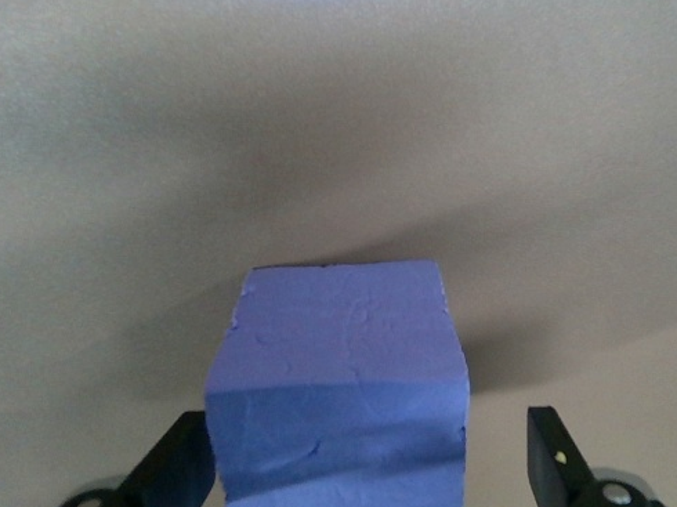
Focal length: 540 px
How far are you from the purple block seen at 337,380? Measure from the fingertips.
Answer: I estimate 5.8 centimeters.
